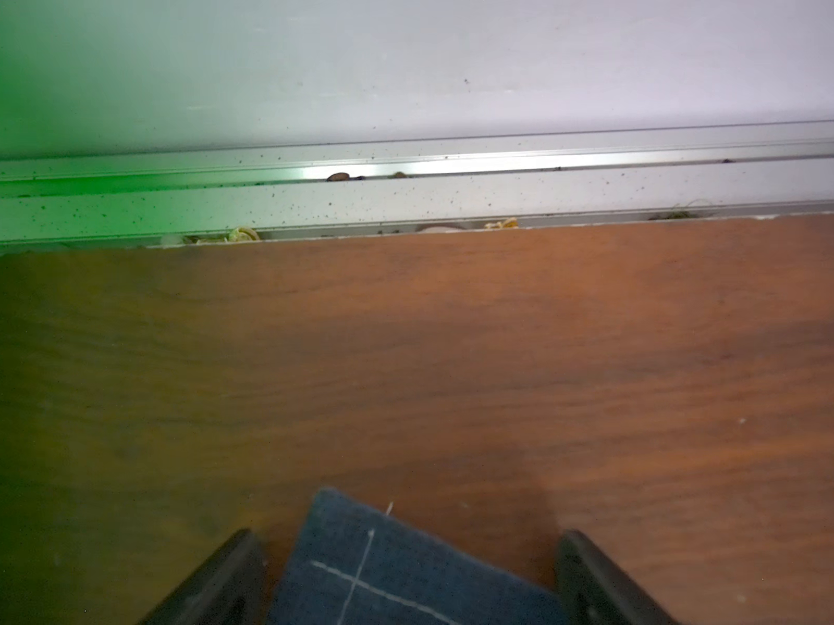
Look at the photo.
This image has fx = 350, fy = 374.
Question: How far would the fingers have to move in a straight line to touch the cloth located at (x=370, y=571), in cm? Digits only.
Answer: 1.4

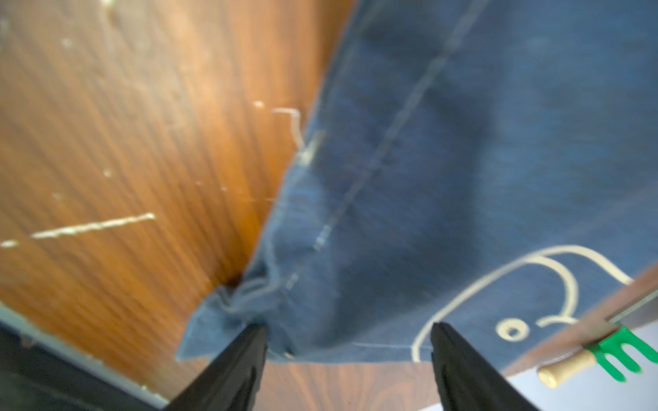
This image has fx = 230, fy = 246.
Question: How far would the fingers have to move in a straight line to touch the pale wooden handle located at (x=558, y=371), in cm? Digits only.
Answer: 39.3

